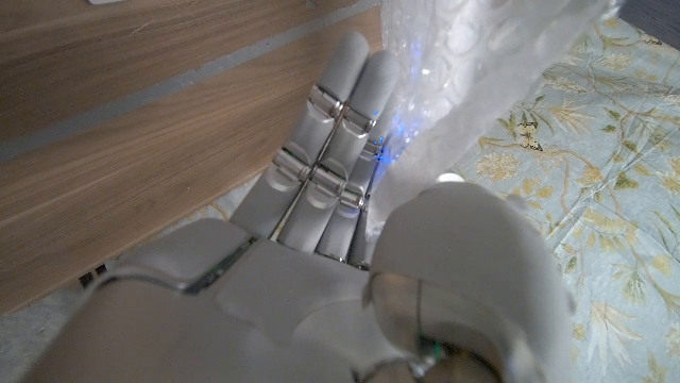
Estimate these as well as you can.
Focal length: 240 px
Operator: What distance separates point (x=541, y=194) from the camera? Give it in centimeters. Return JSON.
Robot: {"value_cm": 49.9}
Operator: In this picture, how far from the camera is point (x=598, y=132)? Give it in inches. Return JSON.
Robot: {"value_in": 21.8}
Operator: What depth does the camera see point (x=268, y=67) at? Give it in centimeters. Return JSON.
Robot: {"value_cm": 39.1}
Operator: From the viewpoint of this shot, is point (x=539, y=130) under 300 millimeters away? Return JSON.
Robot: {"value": false}
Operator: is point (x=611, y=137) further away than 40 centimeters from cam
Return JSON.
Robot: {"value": true}
